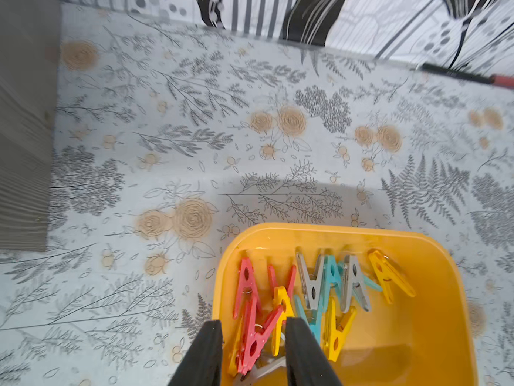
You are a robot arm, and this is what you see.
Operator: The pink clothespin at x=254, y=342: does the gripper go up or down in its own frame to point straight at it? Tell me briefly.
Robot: Move the gripper down.
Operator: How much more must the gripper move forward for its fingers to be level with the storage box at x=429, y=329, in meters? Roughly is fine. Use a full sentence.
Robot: Moving straight along its axis, the tool tip reaches the level of the storage box at x=429, y=329 after 0.11m.
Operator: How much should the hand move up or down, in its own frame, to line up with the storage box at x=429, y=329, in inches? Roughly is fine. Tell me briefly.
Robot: Move 6in down.
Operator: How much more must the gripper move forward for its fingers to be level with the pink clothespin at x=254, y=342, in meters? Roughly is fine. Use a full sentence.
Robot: Moving straight along its axis, the tool tip reaches the level of the pink clothespin at x=254, y=342 after 0.08m.
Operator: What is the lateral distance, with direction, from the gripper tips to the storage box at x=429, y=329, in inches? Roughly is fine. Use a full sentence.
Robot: The left/right gap between the gripper fingers and the storage box at x=429, y=329 measures 8in to the right.
